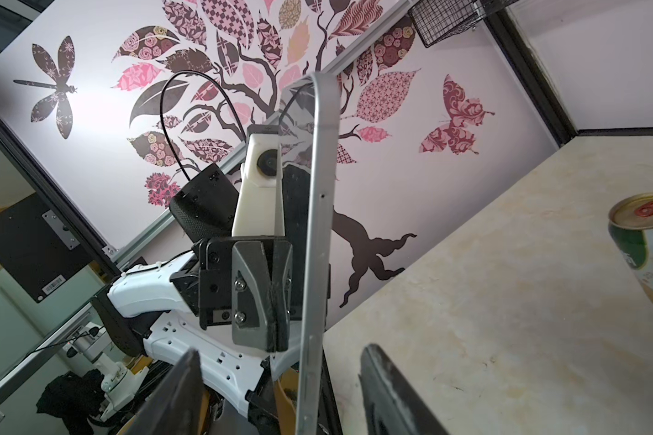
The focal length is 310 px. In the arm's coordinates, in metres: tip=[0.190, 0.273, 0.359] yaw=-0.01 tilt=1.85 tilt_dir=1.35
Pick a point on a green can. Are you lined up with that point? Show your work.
Green can: at (641, 217)
Where the gripper would land, going straight down: below the image
Offset right in the image ≈ 0.294 m
Offset up in the image ≈ 0.220 m
Image right, in the arm's axes = (cos(yaw), sin(yaw)) = (cos(-0.01), sin(-0.01)) = (1.000, -0.010)
Image up, in the arm's axes = (-sin(yaw), cos(yaw)) = (0.010, 1.000)
Move = offset right · image right + offset up · image up = 0.294 · (1.000, -0.010) + 0.220 · (0.010, 1.000) = (0.296, 0.217) m
Target = tip + move = (0.190, 0.273) + (0.296, 0.217) = (0.486, 0.490) m
Length of the move = √(0.296² + 0.217²) = 0.367 m
Lined up (within 0.02 m)? 0.367 ≥ 0.02, so no
